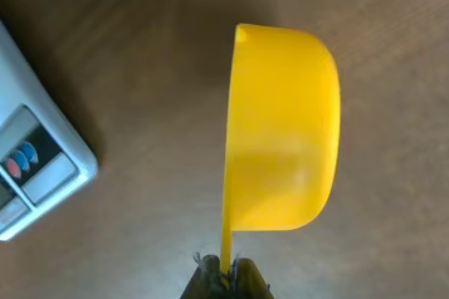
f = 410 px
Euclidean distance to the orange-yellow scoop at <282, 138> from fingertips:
3.5 cm
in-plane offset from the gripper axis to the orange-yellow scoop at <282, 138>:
1.2 cm to the right and 2.6 cm up
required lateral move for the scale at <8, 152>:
left
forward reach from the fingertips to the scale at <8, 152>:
17.6 cm
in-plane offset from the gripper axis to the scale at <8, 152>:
15.7 cm to the left and 6.2 cm down
